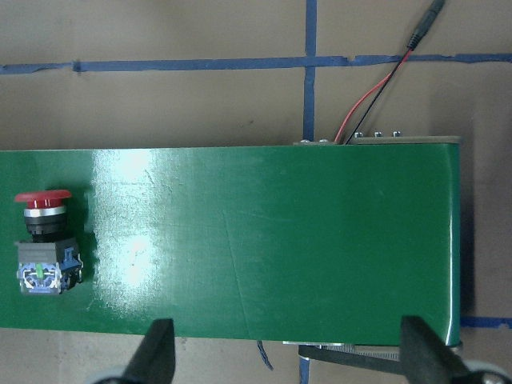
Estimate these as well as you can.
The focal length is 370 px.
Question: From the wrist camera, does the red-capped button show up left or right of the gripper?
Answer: left

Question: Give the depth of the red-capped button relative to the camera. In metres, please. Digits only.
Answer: 0.290

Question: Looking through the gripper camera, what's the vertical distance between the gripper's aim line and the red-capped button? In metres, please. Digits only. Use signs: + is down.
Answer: -0.037

